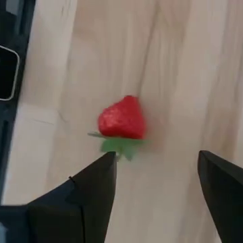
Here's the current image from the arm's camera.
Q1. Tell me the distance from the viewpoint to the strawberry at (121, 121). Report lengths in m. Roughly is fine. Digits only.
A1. 0.15

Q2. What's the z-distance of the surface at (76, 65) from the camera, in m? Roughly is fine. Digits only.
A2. 0.19

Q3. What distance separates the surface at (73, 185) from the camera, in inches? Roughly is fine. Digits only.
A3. 3

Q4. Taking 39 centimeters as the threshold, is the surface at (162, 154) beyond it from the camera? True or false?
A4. false

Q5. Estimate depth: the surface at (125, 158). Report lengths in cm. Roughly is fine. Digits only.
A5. 17

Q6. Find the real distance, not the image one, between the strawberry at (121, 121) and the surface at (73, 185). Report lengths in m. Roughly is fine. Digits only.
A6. 0.08

